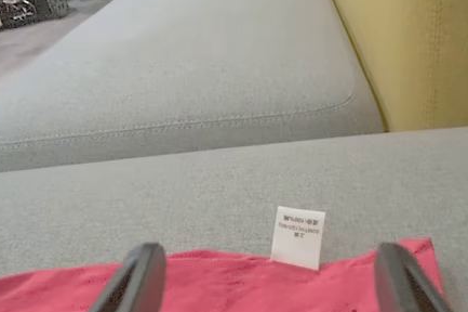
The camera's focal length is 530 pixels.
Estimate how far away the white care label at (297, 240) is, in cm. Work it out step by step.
Real size ≈ 2.9 cm
Endpoints: (294, 265), (301, 210)
Size in the image = √((301 − 294)² + (265 − 210)²) = 55 px
Distance from the camera = focal length × real size / size in the image = 530 × 2.9 / 55 = 27.9 cm
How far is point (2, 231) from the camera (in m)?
0.356
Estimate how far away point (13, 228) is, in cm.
35.9
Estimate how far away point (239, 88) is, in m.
0.646
